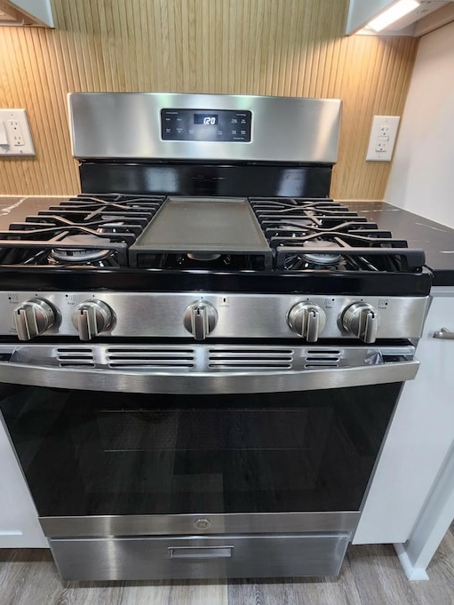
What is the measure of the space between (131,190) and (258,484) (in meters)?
0.88

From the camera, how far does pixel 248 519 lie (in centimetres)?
80

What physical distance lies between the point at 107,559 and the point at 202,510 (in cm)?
30

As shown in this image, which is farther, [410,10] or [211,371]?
[410,10]

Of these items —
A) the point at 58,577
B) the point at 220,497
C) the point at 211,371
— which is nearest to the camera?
the point at 211,371

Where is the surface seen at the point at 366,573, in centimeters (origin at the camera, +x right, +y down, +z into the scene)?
(40, 77, 98)

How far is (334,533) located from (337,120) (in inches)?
43.7

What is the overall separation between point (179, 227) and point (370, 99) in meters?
0.81

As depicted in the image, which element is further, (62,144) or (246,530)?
(62,144)

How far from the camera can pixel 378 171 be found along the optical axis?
117cm

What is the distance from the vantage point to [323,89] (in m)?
1.06

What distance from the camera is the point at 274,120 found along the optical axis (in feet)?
3.25

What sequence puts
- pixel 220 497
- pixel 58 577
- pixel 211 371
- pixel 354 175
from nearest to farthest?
pixel 211 371
pixel 220 497
pixel 58 577
pixel 354 175

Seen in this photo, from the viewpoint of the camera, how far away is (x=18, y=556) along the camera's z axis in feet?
3.25

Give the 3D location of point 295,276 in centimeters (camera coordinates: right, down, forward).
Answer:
(11, -4, 56)

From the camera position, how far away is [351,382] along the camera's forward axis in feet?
1.97

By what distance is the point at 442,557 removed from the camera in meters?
1.03

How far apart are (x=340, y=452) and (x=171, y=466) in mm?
355

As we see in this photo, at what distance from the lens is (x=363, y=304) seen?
0.57 metres

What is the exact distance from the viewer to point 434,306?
0.63 meters

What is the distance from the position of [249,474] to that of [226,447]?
0.10 m

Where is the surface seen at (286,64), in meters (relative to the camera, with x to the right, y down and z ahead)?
(0.18, -0.70, 1.03)

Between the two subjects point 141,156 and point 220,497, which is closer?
point 220,497
